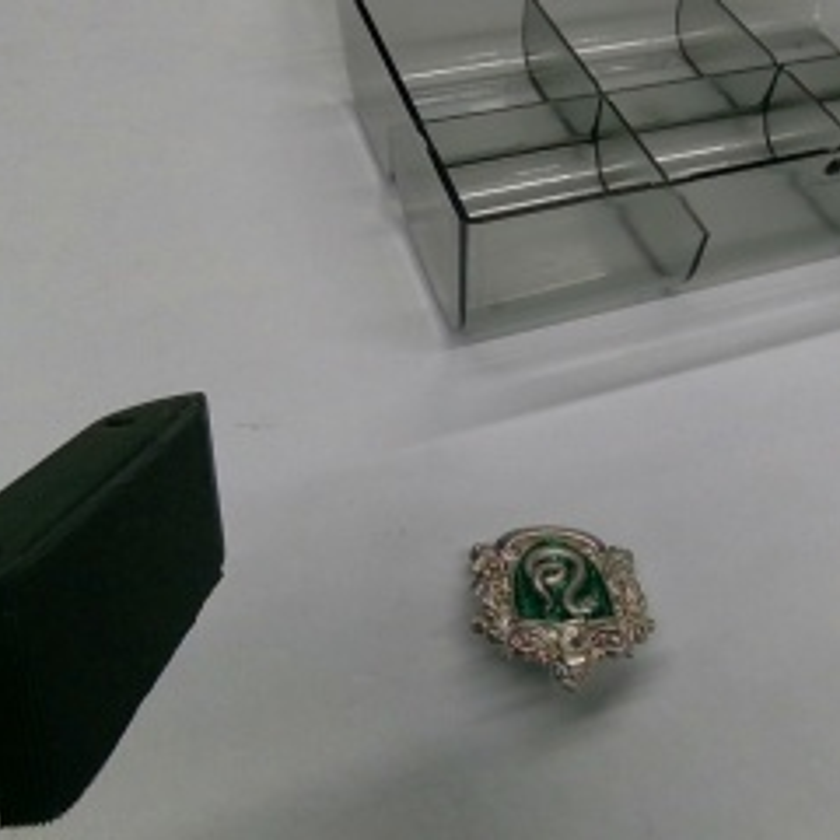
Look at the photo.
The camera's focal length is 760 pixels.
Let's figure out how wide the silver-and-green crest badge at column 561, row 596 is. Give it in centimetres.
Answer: 3
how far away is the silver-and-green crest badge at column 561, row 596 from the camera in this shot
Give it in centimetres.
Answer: 14
